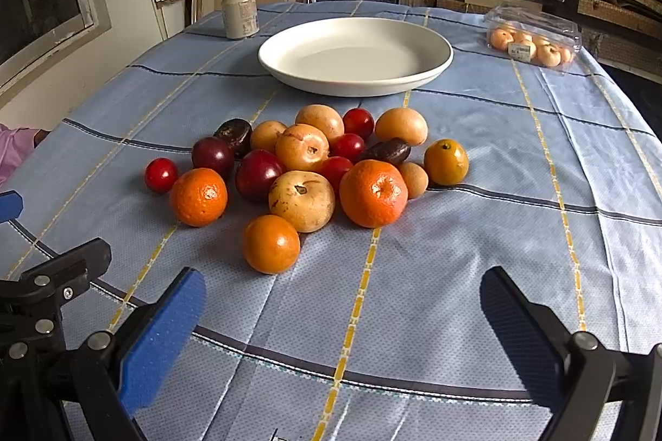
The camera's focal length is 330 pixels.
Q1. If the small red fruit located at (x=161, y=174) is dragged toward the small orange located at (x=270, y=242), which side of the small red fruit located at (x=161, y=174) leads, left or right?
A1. Right

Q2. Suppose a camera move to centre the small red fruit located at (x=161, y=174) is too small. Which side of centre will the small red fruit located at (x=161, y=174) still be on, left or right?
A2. Left

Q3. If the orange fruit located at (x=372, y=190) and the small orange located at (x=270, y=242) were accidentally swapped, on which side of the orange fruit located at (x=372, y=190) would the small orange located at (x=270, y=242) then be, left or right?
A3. Right

